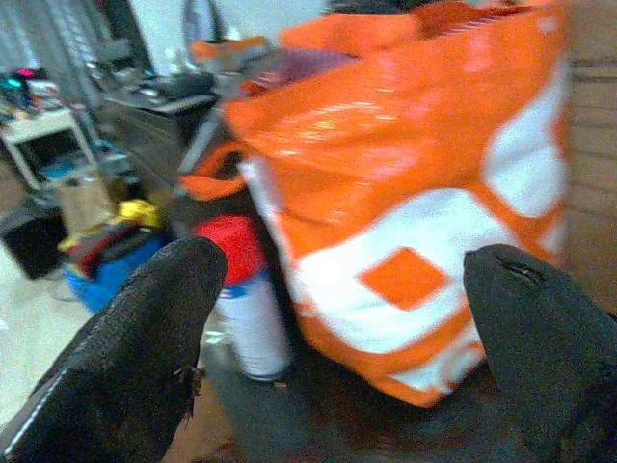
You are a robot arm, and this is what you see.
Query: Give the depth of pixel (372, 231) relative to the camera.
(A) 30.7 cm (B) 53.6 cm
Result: A
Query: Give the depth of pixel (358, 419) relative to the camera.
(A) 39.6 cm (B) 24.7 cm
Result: A
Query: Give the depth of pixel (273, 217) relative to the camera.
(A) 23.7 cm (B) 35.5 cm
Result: B
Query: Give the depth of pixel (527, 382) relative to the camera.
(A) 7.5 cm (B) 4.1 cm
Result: A
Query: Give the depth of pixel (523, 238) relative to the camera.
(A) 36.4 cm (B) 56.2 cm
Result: A
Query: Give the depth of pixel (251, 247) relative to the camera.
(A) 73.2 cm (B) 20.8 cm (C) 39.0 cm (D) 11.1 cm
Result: C
